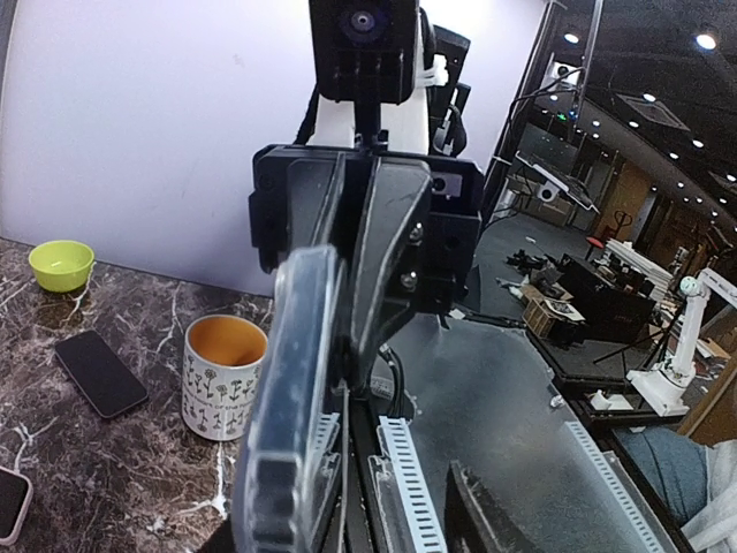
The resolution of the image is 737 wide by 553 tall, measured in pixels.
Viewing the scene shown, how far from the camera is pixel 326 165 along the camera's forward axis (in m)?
0.14

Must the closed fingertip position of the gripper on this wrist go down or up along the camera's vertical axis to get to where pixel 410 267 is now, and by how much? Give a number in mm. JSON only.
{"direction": "up", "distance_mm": 58}

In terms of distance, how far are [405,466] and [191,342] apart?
29.1cm

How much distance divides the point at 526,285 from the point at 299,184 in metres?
3.68

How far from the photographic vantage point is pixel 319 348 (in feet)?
0.22

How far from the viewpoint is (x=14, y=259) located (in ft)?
1.70

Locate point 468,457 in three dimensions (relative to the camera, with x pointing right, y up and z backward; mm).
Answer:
(149, -245, -489)

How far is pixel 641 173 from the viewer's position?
13.488 ft

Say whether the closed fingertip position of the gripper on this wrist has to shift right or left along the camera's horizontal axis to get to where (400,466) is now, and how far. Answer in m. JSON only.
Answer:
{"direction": "right", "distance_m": 0.048}

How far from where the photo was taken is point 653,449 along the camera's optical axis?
0.62m

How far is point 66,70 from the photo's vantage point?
51.7cm

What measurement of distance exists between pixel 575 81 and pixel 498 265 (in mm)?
3522

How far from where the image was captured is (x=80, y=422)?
341 mm

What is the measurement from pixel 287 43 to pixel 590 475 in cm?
86.2

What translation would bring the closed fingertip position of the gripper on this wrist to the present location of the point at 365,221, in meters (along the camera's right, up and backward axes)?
(0.000, 0.072, -0.033)

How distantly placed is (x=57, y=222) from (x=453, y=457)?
838 mm

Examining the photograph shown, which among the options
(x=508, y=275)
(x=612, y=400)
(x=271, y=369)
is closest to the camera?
(x=271, y=369)

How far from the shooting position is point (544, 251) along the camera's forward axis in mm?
4721

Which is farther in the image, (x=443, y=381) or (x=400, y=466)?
(x=443, y=381)

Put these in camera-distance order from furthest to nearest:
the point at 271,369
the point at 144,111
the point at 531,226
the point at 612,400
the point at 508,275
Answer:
the point at 531,226, the point at 508,275, the point at 612,400, the point at 144,111, the point at 271,369

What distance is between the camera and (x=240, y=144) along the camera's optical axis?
25.28 inches

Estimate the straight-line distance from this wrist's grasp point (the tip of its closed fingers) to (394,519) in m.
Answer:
0.35

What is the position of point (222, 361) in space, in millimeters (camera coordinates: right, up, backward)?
(-153, -93, -420)

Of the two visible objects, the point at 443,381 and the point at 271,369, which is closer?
the point at 271,369

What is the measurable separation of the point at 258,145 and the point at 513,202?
1.640 feet

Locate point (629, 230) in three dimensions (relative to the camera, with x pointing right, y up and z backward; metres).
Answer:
(3.623, 0.631, -4.430)

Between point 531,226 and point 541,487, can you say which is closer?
point 541,487
